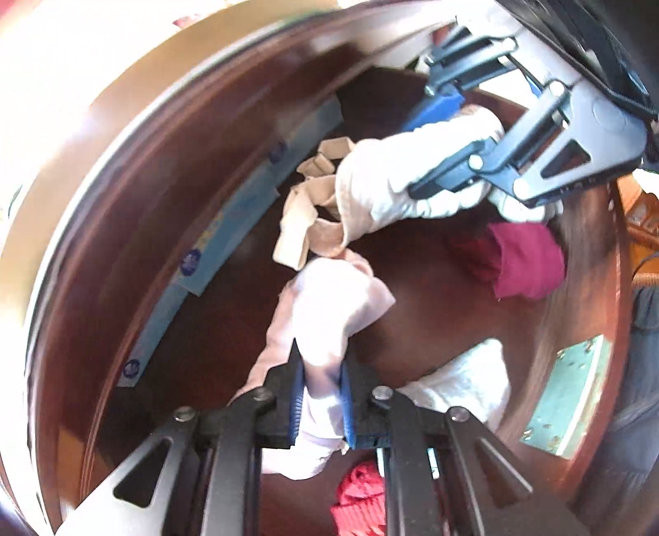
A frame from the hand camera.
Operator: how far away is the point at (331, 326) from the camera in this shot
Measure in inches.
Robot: approx. 4.0 in
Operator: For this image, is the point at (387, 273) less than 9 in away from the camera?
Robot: yep
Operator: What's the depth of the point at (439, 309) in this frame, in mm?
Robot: approx. 159 mm
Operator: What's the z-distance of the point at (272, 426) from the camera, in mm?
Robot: approx. 68 mm
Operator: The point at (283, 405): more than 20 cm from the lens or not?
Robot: nope
